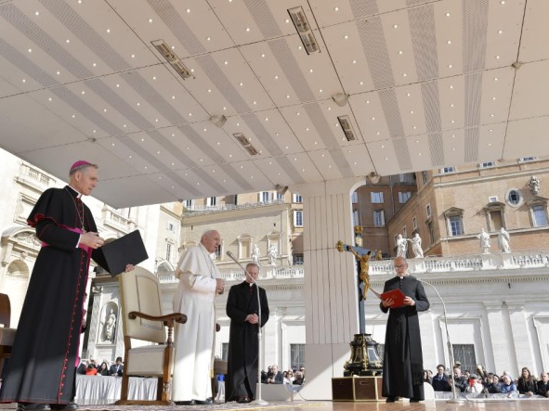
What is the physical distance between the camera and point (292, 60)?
5.17 metres

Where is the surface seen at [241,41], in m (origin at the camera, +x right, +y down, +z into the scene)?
(-0.34, -1.70, 4.90)

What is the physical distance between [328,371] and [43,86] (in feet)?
18.2

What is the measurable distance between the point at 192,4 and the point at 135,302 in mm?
3079

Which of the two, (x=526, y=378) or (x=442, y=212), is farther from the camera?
(x=442, y=212)

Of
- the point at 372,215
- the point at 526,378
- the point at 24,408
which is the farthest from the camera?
the point at 372,215

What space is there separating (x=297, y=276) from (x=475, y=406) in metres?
18.9

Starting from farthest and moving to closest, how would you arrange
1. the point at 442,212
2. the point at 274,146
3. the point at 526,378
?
the point at 442,212 > the point at 526,378 > the point at 274,146

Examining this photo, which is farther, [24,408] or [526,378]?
[526,378]

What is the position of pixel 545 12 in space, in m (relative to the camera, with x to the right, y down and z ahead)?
(2.51, -1.79, 4.37)

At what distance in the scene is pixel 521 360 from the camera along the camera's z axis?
19.1 m

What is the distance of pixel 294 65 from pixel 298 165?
2584 mm

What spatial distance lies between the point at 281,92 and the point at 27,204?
1702 centimetres

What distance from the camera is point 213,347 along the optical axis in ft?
16.8

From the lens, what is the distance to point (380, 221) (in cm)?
4323

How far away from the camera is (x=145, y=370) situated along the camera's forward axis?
4629mm

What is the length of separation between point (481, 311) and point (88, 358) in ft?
56.1

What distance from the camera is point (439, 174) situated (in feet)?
109

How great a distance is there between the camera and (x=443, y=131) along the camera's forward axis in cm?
659

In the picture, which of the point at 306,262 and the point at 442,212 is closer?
the point at 306,262

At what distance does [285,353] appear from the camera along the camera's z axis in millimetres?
21490

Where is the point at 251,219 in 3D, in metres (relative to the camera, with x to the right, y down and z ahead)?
(-1.74, 1.03, 36.20)

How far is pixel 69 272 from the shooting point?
141 inches
